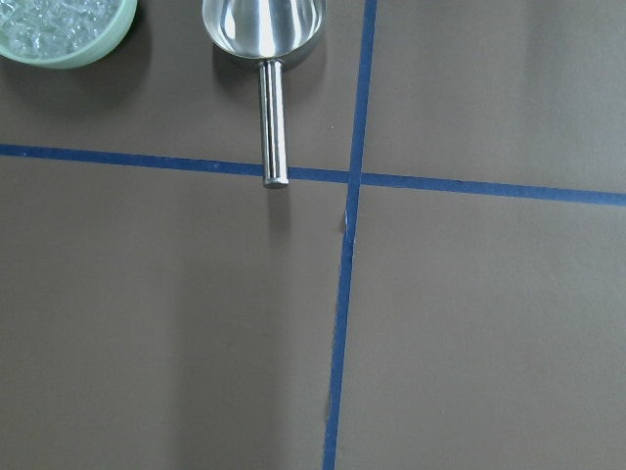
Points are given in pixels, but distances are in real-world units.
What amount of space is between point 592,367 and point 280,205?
28.7 centimetres

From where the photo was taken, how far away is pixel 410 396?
37.2 centimetres

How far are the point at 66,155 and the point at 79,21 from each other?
4.32 inches

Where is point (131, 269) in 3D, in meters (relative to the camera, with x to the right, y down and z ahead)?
(-0.155, 0.031, 0.385)

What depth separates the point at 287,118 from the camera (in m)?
0.38

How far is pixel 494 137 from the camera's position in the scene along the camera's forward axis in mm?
374

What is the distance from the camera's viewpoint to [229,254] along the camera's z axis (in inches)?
15.03

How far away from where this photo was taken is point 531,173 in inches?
14.63

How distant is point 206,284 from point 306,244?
0.09 m

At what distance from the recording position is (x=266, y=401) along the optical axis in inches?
14.84

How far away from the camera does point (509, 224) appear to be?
14.62 inches

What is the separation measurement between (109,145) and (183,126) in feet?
0.22

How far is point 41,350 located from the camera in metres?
0.39

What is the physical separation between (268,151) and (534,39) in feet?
0.80

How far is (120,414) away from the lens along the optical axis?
1.254 feet

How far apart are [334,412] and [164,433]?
0.471ft

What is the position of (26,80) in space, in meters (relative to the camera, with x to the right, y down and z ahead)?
(-0.251, -0.133, 0.393)

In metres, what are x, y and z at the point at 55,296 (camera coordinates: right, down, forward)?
(-0.222, 0.054, 0.387)
